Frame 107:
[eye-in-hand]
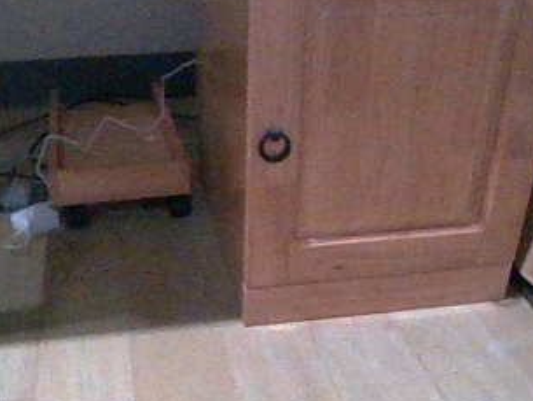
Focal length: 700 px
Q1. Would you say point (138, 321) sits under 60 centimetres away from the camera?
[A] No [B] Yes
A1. [A]

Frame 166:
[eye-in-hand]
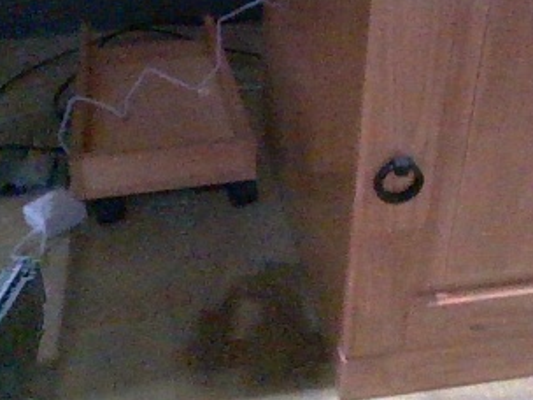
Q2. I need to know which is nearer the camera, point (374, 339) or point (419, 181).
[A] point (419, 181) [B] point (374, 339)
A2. [A]

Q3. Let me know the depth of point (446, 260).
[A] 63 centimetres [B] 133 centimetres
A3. [A]

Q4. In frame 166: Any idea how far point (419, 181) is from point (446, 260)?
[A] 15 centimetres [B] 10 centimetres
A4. [B]

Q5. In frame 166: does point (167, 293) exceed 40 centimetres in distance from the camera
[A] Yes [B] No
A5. [A]

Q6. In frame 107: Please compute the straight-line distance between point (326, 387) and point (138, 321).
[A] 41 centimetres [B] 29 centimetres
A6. [B]

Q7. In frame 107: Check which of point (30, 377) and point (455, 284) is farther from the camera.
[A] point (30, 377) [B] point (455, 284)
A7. [B]

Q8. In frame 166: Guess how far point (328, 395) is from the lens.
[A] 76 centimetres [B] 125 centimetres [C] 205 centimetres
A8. [A]

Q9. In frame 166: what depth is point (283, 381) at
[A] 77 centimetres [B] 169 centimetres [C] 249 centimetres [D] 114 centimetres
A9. [A]

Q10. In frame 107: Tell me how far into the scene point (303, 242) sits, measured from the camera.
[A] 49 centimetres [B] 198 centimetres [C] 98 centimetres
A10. [C]

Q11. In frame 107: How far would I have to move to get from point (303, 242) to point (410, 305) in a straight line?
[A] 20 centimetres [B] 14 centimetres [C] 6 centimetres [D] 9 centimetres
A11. [A]

